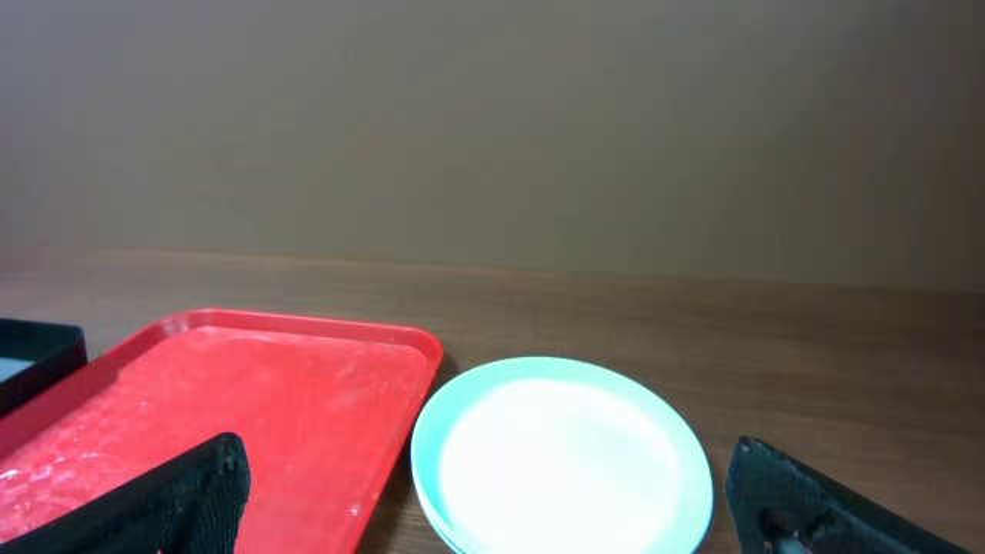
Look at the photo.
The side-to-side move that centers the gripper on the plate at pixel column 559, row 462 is 5 cm to the right.
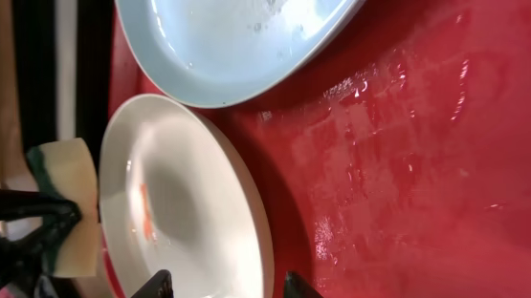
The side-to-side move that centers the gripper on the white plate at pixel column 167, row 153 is 4 cm to the left.
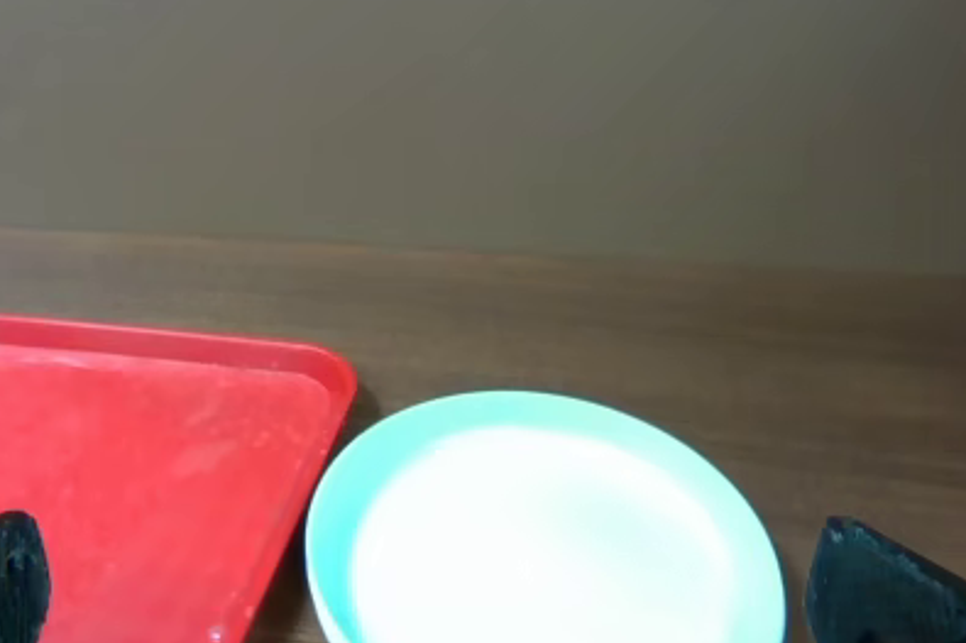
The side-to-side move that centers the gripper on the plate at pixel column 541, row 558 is 5 cm to the right.
